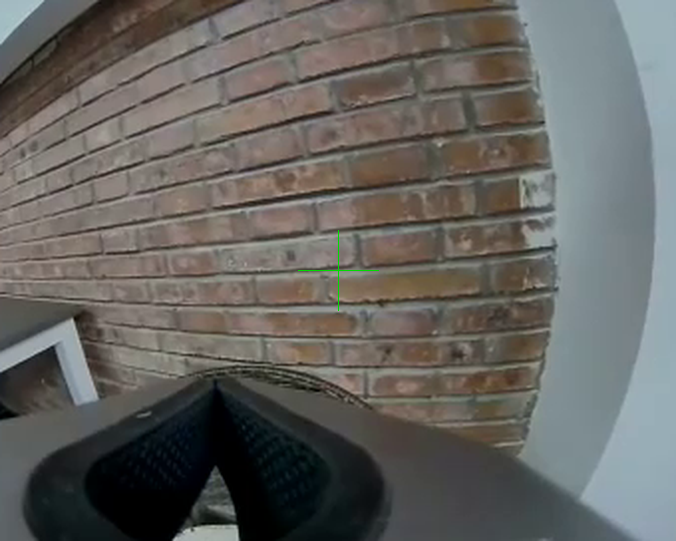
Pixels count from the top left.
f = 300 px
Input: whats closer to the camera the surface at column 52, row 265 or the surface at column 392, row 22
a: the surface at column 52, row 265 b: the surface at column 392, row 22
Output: b
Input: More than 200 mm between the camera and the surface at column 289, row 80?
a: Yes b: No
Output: a
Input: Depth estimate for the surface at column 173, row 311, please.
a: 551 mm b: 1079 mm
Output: a
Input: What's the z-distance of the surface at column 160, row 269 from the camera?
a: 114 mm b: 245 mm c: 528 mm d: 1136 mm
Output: c
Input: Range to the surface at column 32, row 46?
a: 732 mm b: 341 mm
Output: b
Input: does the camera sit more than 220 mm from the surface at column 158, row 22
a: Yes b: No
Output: a
